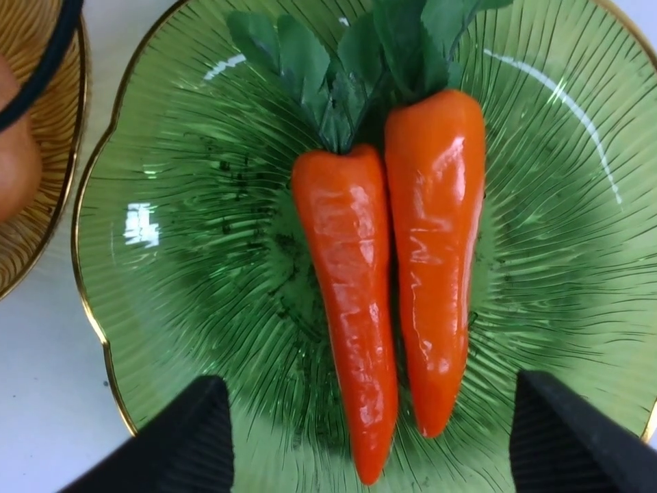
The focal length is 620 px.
Prompt: What's the camera's distance to the spot at (308, 193)? Use mm.
Response: 239 mm.

Prompt: Depth estimate for the spot at (475, 433), please. Use mm.
Response: 273 mm.

Prompt: Is the spot at (243, 239) more distant from the camera than 520 mm? (Y/N)
Response: N.

Prompt: I'm trying to tell which is farther from the camera, the spot at (91, 373) or the spot at (596, 352).
Response: The spot at (91, 373).

Prompt: Next, the distance between the spot at (308, 193) and the spot at (91, 373). Use mm.
Response: 152 mm.

Prompt: what depth is the spot at (194, 200) at
Use mm.
Response: 280 mm.

Prompt: Length of the straight line joining the spot at (124, 296) and the spot at (596, 352)? Use mm.
Response: 205 mm.

